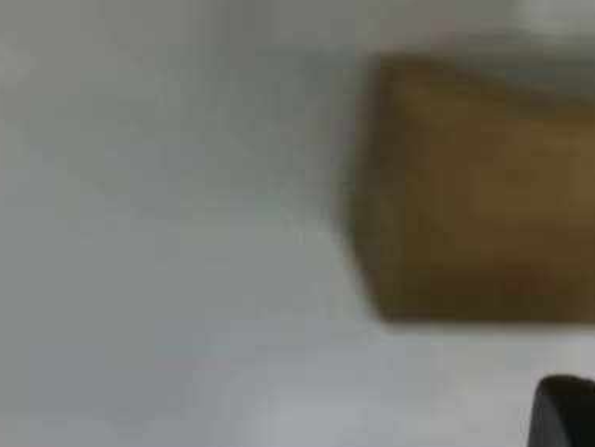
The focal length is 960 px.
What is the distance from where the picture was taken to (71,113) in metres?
0.14

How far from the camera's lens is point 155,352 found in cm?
15.9

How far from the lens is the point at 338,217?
0.513 feet

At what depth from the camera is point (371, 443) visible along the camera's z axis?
17.4 cm

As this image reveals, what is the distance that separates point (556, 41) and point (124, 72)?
6.6 centimetres

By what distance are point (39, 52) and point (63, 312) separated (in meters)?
0.04

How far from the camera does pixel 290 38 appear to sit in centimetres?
13.9

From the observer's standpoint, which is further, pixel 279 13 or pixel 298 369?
pixel 298 369

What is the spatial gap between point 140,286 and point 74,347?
0.02 metres

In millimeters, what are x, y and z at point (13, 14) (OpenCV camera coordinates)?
(-39, -29, 132)

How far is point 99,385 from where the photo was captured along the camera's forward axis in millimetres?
160

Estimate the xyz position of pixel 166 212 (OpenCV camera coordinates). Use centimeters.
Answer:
(-2.0, -0.2, 14.8)

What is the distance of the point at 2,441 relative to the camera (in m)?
0.16

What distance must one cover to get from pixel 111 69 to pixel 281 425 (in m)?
0.07

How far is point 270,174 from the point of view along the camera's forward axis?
15.1cm

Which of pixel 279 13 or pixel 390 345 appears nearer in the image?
pixel 279 13

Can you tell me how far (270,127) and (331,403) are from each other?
0.175 feet

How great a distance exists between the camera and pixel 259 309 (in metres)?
0.16

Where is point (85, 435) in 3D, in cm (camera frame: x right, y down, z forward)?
(-3.6, 3.6, 16.4)

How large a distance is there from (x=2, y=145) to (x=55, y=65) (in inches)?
0.58

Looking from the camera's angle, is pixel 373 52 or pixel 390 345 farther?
pixel 390 345
